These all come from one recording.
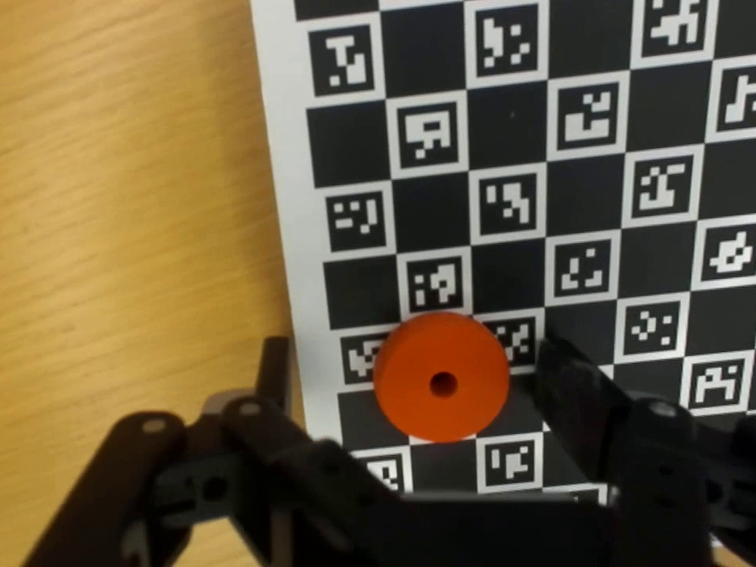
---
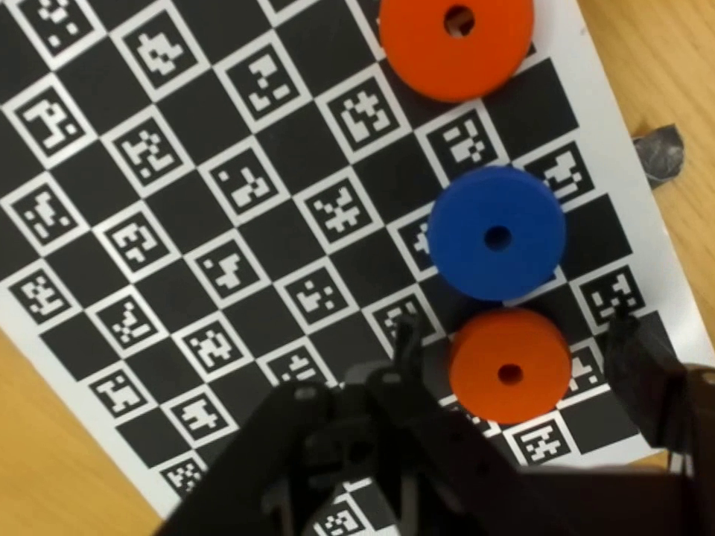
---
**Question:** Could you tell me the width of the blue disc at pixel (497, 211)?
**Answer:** 0.037 m

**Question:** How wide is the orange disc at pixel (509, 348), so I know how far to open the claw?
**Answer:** 0.036 m

